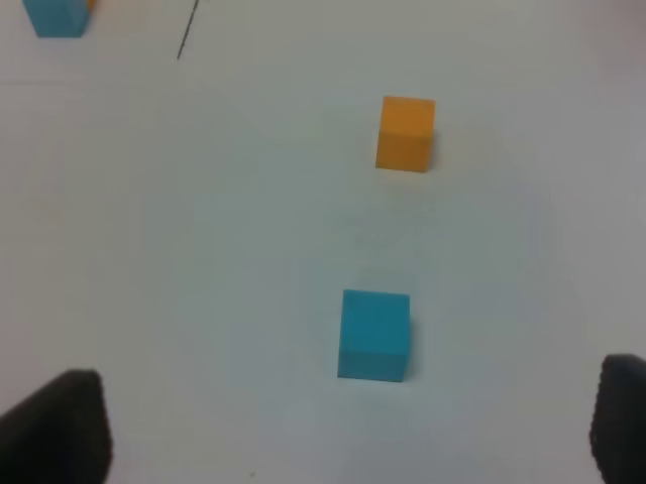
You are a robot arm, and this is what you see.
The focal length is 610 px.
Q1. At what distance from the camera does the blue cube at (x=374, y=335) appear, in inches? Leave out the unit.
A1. 14.2

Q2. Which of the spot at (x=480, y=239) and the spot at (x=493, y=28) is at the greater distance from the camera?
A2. spot at (x=493, y=28)

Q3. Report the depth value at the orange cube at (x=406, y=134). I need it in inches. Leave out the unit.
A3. 18.2

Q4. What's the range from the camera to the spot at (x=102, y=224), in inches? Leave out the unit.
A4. 18.1

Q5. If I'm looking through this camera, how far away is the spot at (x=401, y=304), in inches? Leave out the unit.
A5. 14.6

